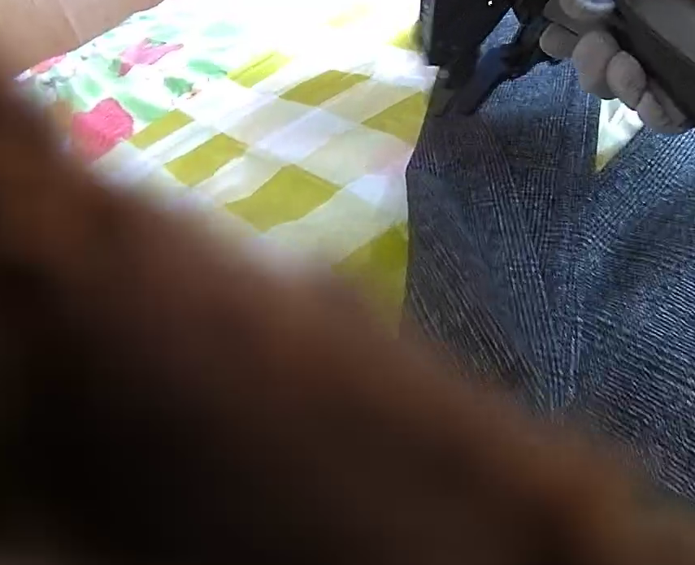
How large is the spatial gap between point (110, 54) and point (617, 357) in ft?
2.79

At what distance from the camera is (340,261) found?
0.936 ft

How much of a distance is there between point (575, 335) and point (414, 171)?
13.9 cm

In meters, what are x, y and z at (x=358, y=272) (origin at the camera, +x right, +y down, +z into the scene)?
(0.005, -0.004, 0.272)

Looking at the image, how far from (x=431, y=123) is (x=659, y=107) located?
0.540 ft

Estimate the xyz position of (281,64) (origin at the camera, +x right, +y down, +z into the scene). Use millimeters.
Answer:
(-57, -196, 523)

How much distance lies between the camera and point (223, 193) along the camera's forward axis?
0.37 metres

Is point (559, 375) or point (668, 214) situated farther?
point (668, 214)

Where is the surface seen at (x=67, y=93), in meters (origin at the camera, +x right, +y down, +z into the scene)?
(-0.379, -0.259, 0.742)

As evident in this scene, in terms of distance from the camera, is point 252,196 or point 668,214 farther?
point 252,196

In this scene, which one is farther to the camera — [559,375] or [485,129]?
[485,129]

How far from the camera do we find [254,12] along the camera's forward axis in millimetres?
691

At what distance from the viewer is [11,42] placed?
179.2 cm

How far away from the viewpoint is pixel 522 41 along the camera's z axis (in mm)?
300

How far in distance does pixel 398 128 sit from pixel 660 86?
193mm

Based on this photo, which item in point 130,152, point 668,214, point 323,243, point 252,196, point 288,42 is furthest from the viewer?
point 288,42

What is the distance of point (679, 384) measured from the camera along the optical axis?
7.26 inches

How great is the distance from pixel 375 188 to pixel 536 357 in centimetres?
14.9

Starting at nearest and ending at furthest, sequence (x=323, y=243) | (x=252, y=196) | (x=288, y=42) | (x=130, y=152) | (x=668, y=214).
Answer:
(x=668, y=214)
(x=323, y=243)
(x=252, y=196)
(x=130, y=152)
(x=288, y=42)

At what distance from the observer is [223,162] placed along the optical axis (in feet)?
1.34

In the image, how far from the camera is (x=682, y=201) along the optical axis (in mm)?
256

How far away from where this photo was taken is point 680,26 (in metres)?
0.17

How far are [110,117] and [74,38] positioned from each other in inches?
66.04
